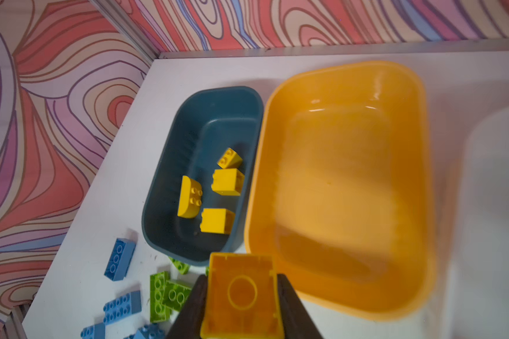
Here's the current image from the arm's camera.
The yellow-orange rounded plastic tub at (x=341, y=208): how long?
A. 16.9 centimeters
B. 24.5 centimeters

B

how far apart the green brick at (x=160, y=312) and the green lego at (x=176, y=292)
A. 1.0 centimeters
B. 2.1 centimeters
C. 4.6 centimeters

C

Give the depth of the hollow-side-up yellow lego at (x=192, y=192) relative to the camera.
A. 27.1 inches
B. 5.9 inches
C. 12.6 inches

C

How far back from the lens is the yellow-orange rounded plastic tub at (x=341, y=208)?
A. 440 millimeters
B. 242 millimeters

B

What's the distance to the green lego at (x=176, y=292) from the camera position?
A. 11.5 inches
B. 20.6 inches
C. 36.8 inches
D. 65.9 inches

A

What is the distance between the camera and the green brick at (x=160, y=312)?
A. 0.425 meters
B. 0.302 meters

B

